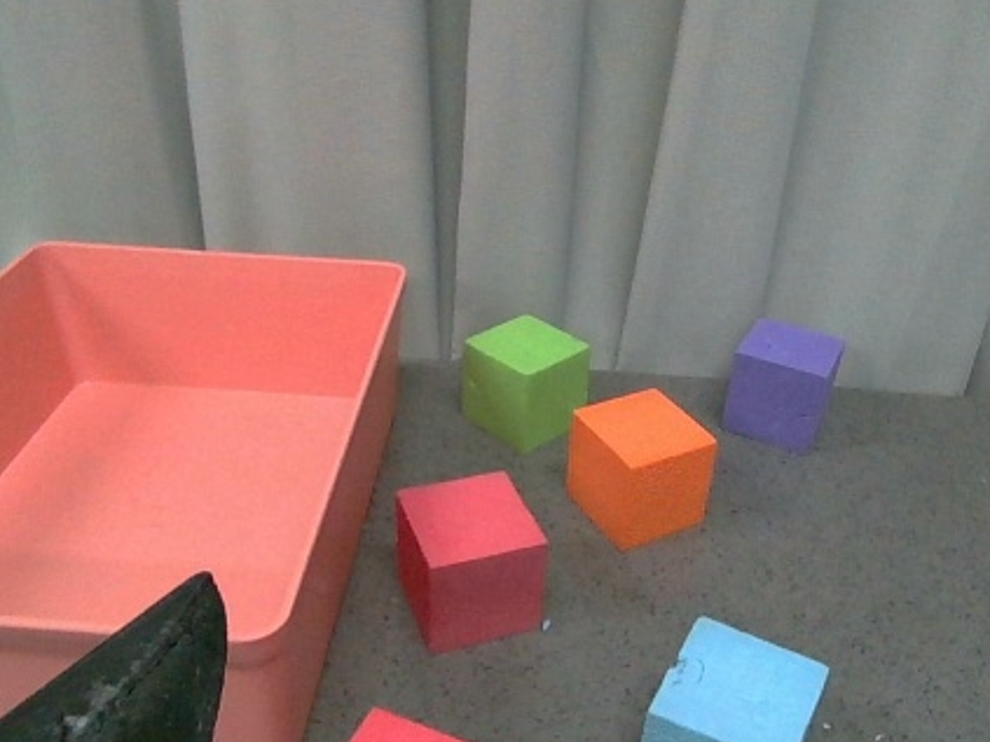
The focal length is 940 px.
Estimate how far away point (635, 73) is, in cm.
60.9
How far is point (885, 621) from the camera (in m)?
0.500
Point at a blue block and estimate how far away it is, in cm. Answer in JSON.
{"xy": [736, 705], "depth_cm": 37.0}
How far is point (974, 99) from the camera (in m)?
0.584
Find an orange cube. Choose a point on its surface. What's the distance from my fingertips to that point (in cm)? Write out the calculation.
Where the fingertips would meet: at (617, 609), depth ~ 10.2 cm
Orange cube: at (642, 459), depth ~ 50.9 cm
Ahead = object depth - fingertip depth = 50.9 - 10.2 = 40.7 cm
Right of the fingertips ~ 5.5 cm
Down from the fingertips ~ -0.8 cm
Distance = sqrt(ahead**2 + right**2 + down**2) = sqrt(40.7**2 + 5.5**2 + (-0.8)**2) = 41.1 cm
